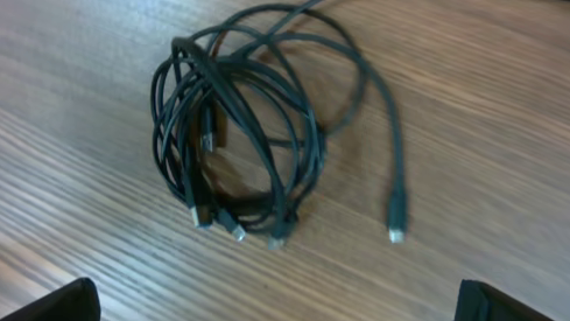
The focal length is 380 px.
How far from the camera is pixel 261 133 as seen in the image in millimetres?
229

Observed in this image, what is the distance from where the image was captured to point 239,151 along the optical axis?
0.842 feet

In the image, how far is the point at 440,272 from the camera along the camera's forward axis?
235mm

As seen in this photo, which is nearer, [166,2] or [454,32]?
[454,32]

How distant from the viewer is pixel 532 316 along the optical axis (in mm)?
73

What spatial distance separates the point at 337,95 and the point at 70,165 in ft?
0.677

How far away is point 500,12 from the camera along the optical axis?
218 mm

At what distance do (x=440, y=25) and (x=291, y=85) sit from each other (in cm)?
9.6

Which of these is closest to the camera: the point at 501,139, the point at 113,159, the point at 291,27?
the point at 501,139

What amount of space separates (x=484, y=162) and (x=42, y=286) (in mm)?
337

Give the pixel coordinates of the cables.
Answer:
(246,142)

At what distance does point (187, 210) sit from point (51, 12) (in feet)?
0.592

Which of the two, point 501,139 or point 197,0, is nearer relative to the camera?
point 501,139

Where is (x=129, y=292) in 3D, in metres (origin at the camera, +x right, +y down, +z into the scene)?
(-0.117, 0.099, 0.283)

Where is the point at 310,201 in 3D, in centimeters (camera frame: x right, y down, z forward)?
(1.7, 2.7, 24.9)

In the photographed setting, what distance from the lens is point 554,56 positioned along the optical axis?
0.214m

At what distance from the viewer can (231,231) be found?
258 mm

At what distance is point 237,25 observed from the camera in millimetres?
251
